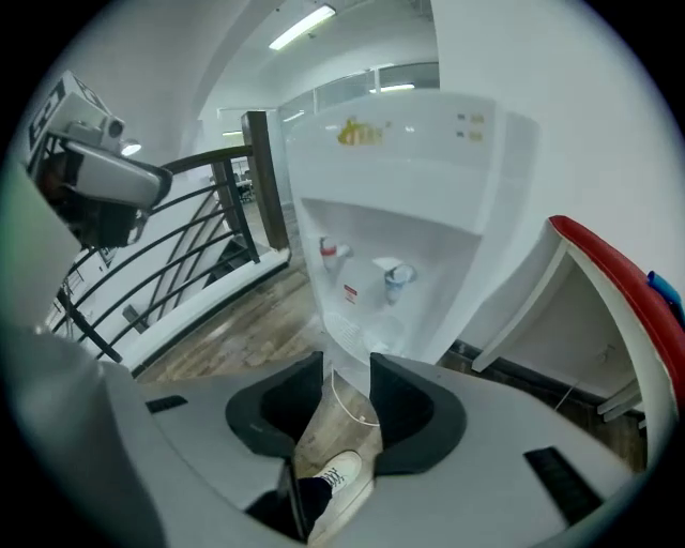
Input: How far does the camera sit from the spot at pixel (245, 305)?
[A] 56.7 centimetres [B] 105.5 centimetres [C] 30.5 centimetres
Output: B
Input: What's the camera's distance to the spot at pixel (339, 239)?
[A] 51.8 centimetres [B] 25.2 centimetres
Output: B
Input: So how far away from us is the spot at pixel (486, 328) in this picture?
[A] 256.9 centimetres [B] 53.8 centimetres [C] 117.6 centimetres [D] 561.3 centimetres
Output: B
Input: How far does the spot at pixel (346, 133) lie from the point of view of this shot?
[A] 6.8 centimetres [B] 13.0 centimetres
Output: B
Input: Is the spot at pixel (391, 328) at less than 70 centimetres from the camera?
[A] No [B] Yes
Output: B
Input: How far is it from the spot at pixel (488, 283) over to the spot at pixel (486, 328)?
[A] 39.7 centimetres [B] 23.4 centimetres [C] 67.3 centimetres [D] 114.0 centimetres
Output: C
